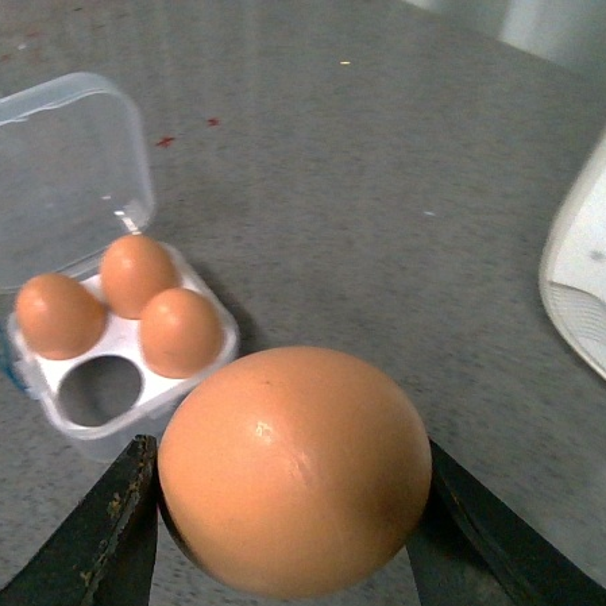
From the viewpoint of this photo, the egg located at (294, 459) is 2.9 in away.
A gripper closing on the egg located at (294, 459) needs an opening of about 1.6 in.
